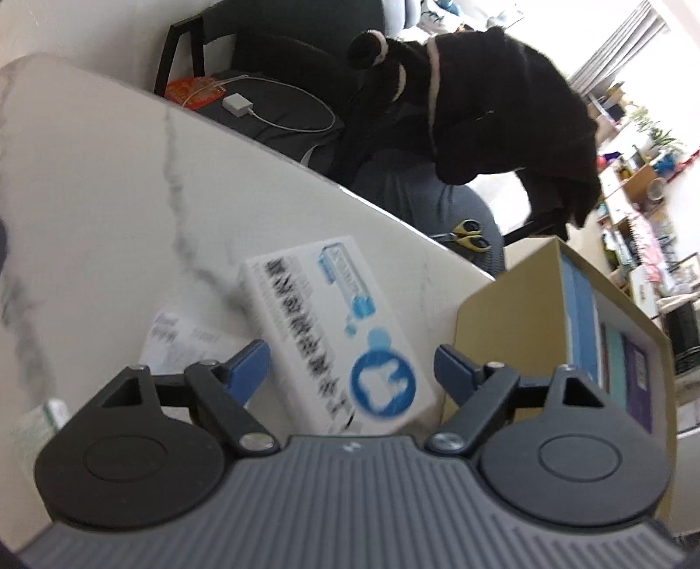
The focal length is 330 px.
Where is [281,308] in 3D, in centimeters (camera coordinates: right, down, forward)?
(-3.9, 2.1, 17.8)

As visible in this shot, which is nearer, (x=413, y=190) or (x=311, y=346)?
(x=311, y=346)

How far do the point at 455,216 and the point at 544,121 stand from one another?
0.331 meters

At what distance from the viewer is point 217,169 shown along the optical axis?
243 mm

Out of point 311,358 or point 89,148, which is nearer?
point 311,358

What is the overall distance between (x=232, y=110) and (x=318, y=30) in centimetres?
30.6

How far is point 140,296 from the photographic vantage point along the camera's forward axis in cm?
17.7

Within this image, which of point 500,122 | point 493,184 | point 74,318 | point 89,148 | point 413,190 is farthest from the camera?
point 493,184

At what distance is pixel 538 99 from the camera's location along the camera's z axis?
566 mm

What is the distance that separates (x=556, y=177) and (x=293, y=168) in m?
0.705

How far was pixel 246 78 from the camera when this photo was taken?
2.579 feet

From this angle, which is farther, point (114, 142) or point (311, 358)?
point (114, 142)

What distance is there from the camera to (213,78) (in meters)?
0.738

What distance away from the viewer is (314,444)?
64 millimetres

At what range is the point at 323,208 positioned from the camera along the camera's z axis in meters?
0.264

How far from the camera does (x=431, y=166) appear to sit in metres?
0.850

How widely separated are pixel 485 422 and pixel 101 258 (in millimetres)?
234

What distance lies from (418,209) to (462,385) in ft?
2.188

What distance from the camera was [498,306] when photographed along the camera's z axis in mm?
213

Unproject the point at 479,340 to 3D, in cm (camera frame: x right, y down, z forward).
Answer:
(9.2, 5.1, 21.8)

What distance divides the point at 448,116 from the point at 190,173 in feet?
1.883

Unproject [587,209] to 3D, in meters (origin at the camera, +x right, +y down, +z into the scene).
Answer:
(0.621, -0.158, 0.684)

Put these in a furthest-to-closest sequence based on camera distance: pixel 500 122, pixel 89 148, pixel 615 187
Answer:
pixel 615 187
pixel 500 122
pixel 89 148
